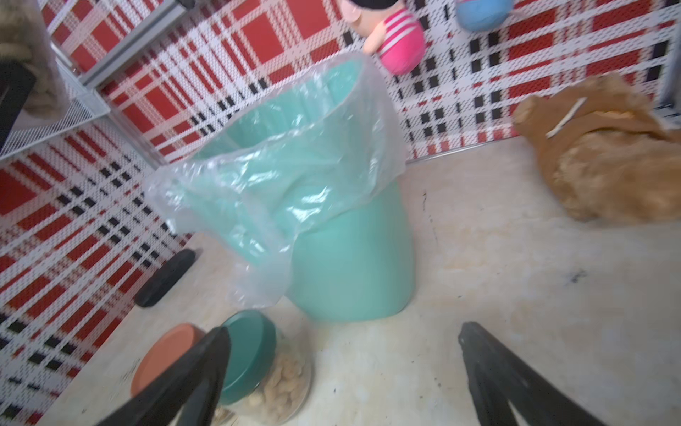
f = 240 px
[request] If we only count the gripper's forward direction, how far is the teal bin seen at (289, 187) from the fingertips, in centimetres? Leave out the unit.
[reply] 10.3
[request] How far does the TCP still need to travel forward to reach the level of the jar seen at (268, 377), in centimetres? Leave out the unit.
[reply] 8.4
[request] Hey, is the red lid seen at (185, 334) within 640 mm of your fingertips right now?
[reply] Yes.
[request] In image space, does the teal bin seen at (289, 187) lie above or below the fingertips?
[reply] Above.
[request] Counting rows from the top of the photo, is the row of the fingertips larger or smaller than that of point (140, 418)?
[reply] Smaller.
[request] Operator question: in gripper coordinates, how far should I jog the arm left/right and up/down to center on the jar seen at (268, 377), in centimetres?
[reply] 7.8 to the left and 16.6 down
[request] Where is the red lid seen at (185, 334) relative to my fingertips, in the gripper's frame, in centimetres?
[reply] 19.5 to the left, 17.1 down and 13.4 forward
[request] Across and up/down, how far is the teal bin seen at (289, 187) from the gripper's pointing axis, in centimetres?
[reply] 4.1 to the left and 2.2 up
